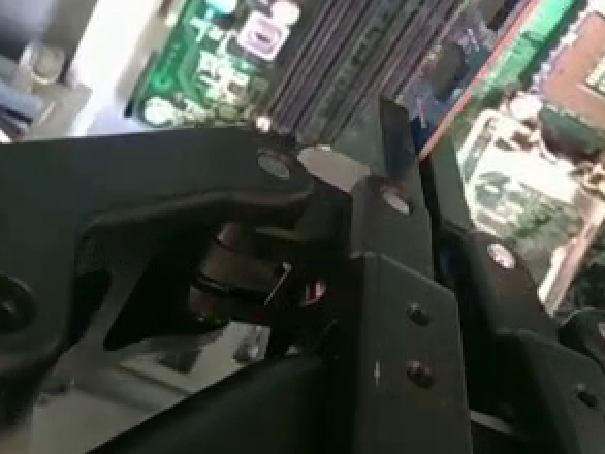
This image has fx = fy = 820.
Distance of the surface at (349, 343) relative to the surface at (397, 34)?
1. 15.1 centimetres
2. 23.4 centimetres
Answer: 1. 15.1 centimetres
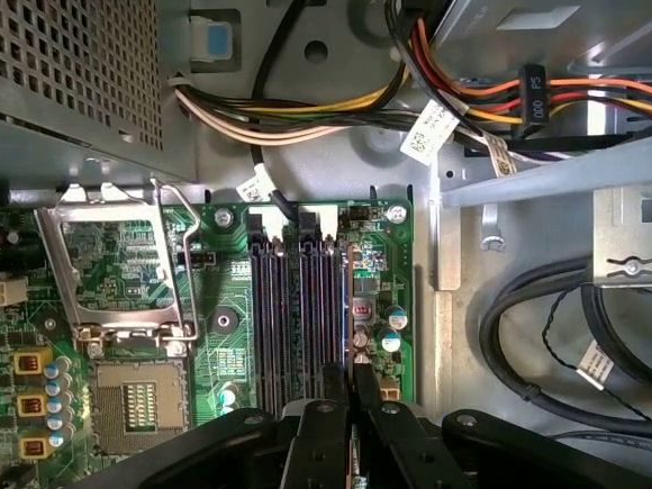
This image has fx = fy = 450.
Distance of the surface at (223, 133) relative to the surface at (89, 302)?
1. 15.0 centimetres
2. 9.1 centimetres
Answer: 2. 9.1 centimetres
